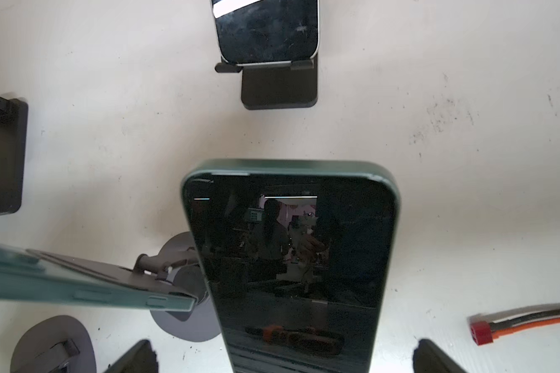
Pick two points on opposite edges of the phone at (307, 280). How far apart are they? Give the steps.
True size ≈ 7.4 cm
Opposite edges: (200, 261), (383, 294)
Apparent size = sqrt((383 - 200)^2 + (294 - 261)^2) = 186 px
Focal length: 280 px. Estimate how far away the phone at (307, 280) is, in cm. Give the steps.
Depth = focal length * true size / apparent size = 280 * 7.4 / 186 = 11.1 cm
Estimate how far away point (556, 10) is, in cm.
24.7
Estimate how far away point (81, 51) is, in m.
0.321
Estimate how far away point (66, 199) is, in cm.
28.5
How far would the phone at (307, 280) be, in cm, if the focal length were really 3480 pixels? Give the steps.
Depth = focal length * true size / apparent size = 3480 * 7.4 / 186 = 138.5 cm
